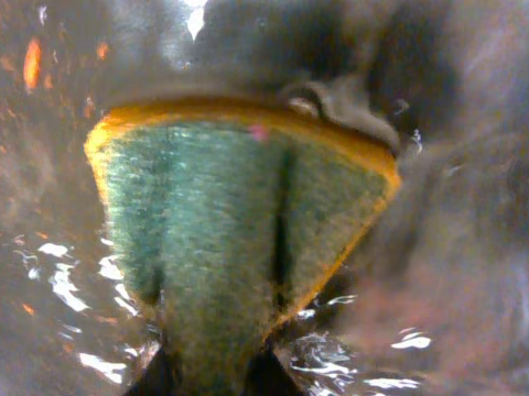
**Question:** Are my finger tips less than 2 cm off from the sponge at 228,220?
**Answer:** no

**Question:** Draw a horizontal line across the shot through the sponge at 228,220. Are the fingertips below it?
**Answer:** yes

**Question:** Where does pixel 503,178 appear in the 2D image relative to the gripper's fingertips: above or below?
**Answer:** above

